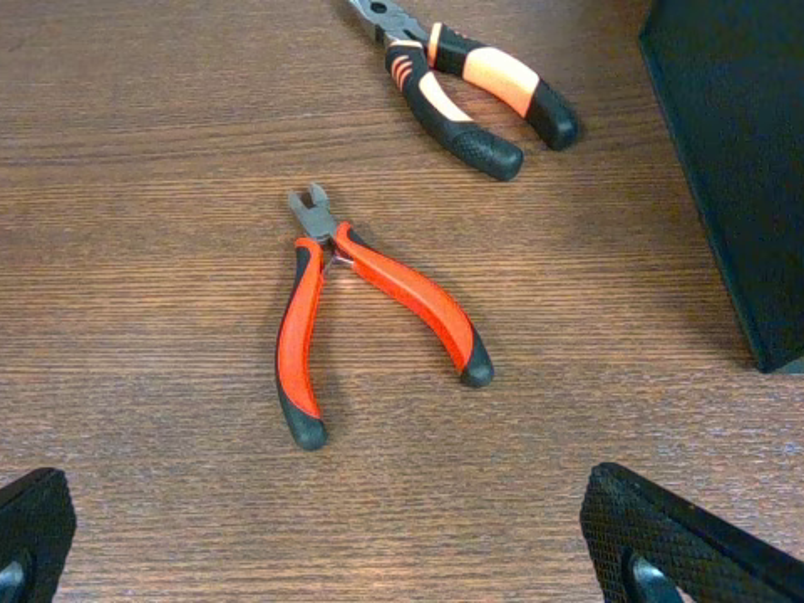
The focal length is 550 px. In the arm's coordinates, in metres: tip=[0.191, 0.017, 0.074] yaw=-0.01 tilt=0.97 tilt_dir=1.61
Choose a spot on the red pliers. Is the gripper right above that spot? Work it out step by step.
Red pliers: pixel (402, 283)
Where the gripper would land: (349, 544)
Error right in the picture ≈ 0.022 m
Error up in the picture ≈ 0.087 m
Picture right, in the arm's axes = (cos(yaw), sin(yaw)) = (cos(-0.01), sin(-0.01)) = (1.000, -0.010)
Picture up, in the arm's axes = (-sin(yaw), cos(yaw)) = (0.010, 1.000)
Move = error right × picture right + error up × picture up = 0.022 × (1.000, -0.010) + 0.087 × (0.010, 1.000) = (0.023, 0.087) m
Target = tip + move = (0.191, 0.017) + (0.023, 0.087) = (0.214, 0.104) m
Length of the move = √(0.023² + 0.087²) = 0.090 m
Lined up (within 0.02 m)? 0.090 ≥ 0.02, so no
